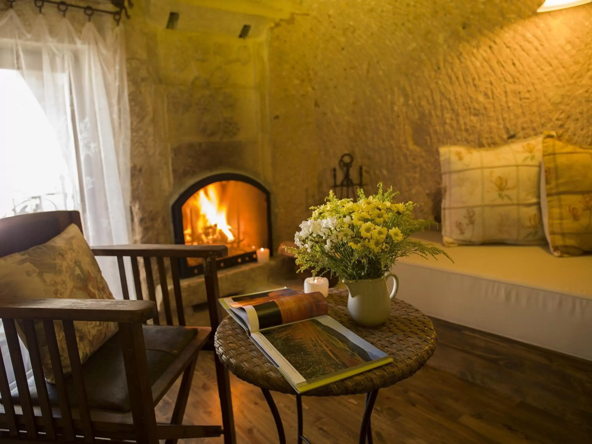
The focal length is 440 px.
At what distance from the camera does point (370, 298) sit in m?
1.20

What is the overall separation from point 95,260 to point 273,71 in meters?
1.92

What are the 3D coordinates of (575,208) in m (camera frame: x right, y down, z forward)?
(1.20, -0.06, 1.88)

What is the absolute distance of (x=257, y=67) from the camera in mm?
2908

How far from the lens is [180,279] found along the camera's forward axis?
267cm

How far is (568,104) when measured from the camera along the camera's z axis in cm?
217

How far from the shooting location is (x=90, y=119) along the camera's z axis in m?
2.15

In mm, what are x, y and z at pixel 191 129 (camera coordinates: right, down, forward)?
(-633, -558, 2660)

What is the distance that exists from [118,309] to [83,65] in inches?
61.8

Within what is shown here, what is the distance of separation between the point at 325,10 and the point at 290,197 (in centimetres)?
130

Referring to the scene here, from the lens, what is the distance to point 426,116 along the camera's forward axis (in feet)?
8.82

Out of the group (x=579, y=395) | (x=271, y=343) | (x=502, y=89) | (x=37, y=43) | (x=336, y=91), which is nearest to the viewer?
(x=271, y=343)

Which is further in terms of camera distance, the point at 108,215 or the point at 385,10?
the point at 385,10

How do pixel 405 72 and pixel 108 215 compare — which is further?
pixel 405 72

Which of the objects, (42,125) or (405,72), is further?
(405,72)

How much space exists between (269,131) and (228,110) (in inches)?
13.4

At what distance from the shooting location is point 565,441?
5.08ft

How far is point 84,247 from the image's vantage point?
1.50 m

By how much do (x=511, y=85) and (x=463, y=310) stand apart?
130 centimetres

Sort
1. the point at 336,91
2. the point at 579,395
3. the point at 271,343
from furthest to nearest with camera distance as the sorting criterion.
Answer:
the point at 336,91
the point at 579,395
the point at 271,343

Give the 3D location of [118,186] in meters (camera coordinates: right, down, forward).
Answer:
(-0.91, -0.18, 2.27)

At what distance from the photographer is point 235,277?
2.83m

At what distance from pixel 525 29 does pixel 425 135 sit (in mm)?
745
